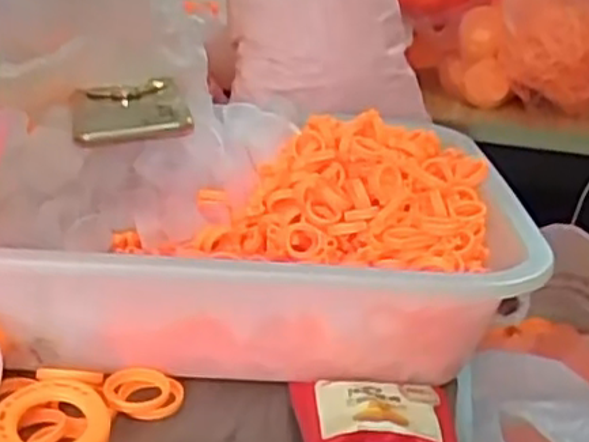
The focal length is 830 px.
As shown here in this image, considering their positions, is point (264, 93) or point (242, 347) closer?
point (242, 347)

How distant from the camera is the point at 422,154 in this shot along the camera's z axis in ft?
1.861

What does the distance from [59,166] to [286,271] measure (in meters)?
0.215

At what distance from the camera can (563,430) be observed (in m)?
0.578

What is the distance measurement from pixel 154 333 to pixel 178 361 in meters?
0.026

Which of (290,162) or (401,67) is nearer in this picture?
(290,162)

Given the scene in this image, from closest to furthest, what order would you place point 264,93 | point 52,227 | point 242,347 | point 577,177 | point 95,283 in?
point 95,283
point 242,347
point 52,227
point 264,93
point 577,177

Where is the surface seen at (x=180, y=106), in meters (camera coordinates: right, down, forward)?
(-0.081, -0.081, 0.588)

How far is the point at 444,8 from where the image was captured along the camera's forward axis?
1.075 m

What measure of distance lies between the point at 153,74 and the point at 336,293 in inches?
12.37

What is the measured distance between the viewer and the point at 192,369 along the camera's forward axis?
468mm

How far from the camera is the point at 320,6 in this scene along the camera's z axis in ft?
2.652

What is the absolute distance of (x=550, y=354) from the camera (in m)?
0.810

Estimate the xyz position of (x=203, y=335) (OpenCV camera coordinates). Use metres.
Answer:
(-0.049, 0.061, 0.448)

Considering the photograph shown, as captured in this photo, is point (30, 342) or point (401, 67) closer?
point (30, 342)

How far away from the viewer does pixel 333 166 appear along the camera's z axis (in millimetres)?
559

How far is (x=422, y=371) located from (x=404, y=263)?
66 mm

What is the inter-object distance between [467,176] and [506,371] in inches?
10.97

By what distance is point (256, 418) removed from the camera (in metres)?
0.451

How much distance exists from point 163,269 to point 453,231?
0.610 ft

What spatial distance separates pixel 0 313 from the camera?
0.439 m

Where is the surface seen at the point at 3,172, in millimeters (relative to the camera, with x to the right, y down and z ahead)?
(-191, -32, 547)

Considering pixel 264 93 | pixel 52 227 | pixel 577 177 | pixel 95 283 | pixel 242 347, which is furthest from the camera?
pixel 577 177
